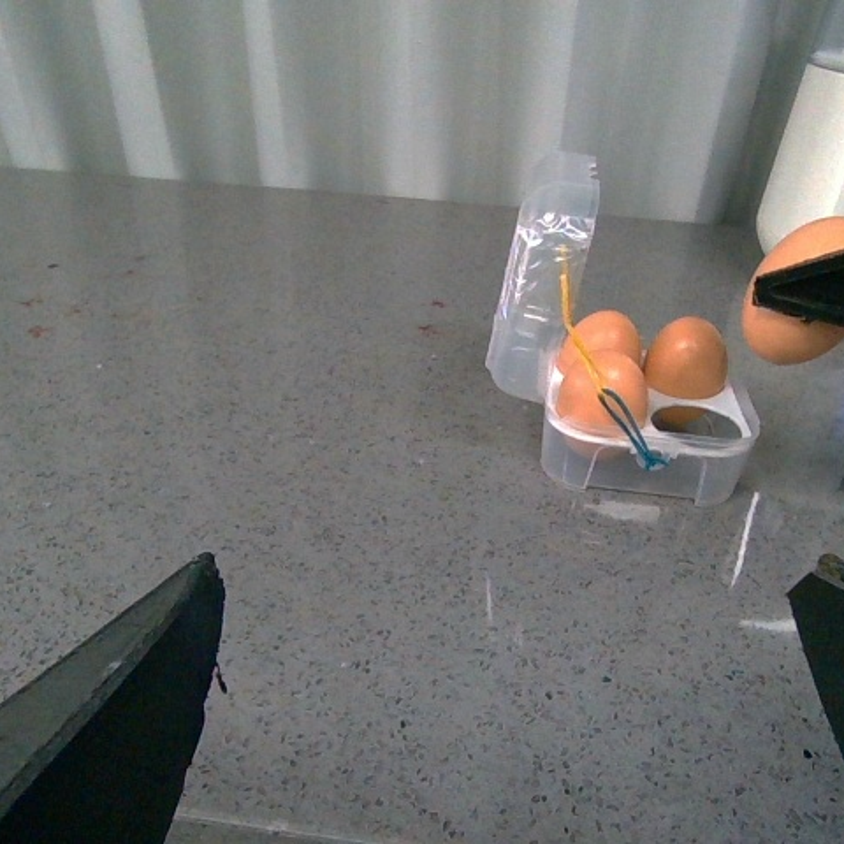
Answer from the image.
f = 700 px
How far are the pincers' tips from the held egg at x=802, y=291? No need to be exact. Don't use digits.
nineteen centimetres
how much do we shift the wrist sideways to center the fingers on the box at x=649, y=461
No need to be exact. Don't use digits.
right eight centimetres
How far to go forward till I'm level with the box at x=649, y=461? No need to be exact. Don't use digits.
eighteen centimetres
